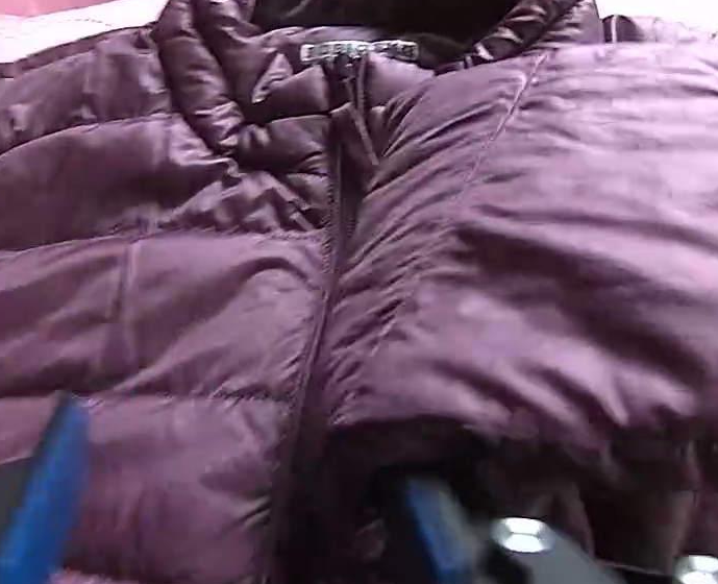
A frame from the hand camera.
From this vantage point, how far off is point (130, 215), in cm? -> 17.7
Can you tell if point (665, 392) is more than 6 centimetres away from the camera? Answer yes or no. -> yes
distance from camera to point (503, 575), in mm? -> 77
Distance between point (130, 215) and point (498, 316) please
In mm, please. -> 117
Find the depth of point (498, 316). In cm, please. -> 10.5
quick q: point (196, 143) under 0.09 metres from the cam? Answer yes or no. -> no
